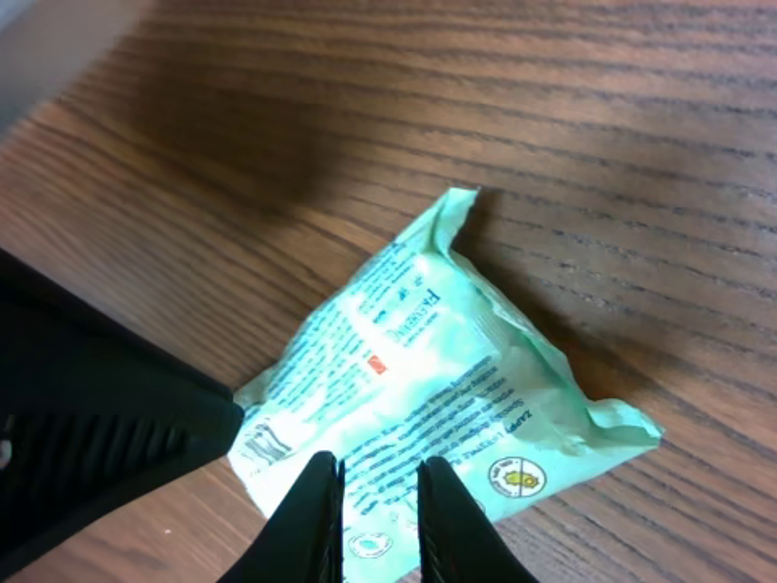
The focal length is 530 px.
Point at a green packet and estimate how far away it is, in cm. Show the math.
Pixel: (418, 374)
Endpoints: (329, 301), (499, 519)
Apparent size = √((499 - 329)² + (519 - 301)²) = 276 px
True size ≈ 7.1 cm
Distance = focal length · true size / apparent size = 530 · 7.1 / 276 = 13.6 cm
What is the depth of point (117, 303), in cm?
21.6
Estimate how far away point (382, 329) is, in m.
0.132
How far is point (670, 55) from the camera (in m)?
0.123
